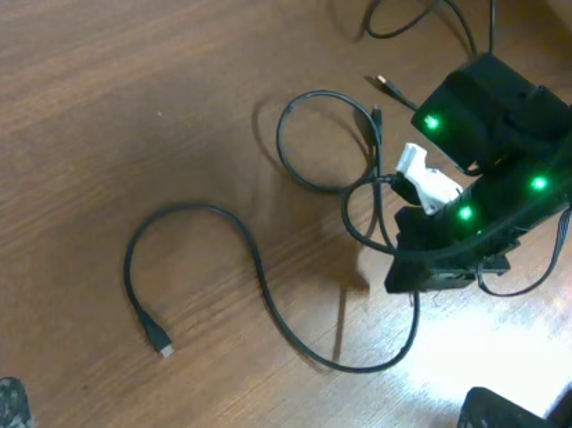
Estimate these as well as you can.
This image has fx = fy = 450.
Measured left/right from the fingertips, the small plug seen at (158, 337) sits 8.7 centimeters to the left.
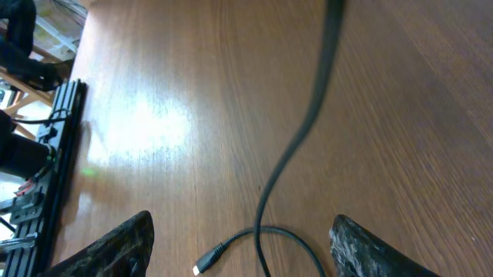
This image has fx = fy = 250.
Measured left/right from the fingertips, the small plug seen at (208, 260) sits 4.3 centimeters to the left.
